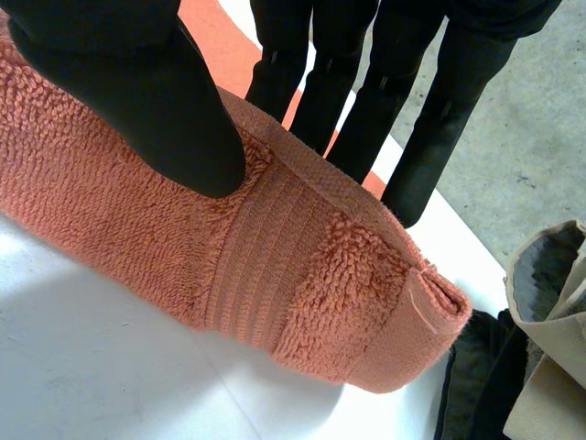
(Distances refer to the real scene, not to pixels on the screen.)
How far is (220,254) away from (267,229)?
0.021 m

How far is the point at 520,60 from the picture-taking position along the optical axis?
51.1cm

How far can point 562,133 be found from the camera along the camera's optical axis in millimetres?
504

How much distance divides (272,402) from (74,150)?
0.128m

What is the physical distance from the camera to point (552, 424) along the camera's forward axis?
148mm

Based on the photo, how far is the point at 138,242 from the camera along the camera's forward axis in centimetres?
13.3

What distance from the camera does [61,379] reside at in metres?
0.114

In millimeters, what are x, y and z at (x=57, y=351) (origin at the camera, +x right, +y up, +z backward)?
(-77, -44, -118)

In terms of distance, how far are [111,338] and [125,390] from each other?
19 millimetres

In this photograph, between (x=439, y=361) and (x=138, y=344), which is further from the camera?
(x=439, y=361)

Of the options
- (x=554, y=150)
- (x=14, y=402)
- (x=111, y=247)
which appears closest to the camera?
(x=14, y=402)

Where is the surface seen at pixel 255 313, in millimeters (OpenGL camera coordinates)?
(-13, -36, -137)

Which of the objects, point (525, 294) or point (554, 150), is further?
point (554, 150)

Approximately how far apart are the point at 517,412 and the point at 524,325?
0.037 meters

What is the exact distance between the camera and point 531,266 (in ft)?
0.855

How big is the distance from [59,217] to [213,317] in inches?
2.66

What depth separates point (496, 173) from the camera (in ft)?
1.828

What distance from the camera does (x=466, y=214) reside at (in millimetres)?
593

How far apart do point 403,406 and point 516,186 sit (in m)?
0.464

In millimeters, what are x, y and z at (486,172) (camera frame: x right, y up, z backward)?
(310, 69, -564)

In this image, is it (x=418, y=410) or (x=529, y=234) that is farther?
(x=529, y=234)

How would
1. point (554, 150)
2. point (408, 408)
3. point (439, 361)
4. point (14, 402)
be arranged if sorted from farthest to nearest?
point (554, 150), point (439, 361), point (408, 408), point (14, 402)

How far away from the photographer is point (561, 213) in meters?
0.525
